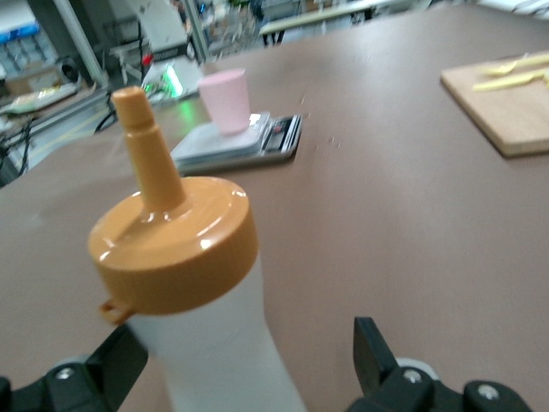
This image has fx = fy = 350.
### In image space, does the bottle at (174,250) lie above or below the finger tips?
above

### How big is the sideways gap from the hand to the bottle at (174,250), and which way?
0.017 meters to the left

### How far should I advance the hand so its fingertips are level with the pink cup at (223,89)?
0.369 meters

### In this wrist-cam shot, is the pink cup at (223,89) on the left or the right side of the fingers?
left

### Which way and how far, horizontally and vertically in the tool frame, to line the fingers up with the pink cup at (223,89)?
0.064 meters to the left, then 0.172 meters up

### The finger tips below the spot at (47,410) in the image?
no

